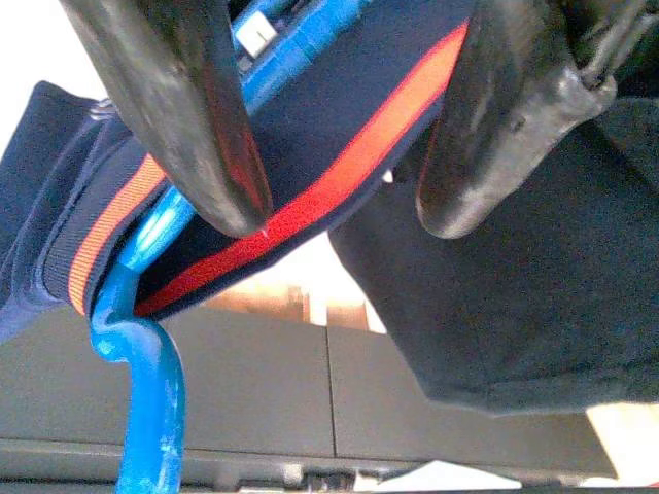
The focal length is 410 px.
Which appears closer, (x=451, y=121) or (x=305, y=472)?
(x=451, y=121)

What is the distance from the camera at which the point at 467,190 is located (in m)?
0.079

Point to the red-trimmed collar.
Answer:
(330, 185)

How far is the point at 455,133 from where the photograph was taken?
3.00 inches

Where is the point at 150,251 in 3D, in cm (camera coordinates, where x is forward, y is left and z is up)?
(10.8, 4.7, 0.0)

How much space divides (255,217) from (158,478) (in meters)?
0.055

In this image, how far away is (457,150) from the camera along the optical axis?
77 mm

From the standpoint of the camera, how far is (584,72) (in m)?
0.056

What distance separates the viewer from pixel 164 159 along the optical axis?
0.221 ft

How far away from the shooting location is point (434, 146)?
0.292ft

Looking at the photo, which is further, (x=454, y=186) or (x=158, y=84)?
(x=454, y=186)

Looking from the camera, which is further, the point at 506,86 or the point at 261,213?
the point at 261,213

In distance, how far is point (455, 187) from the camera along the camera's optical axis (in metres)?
0.083

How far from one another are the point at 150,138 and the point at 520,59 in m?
0.057

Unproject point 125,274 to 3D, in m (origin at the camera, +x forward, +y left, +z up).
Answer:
(0.109, 0.054, -0.006)

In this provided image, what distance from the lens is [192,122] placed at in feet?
0.202

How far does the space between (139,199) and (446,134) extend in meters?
0.075
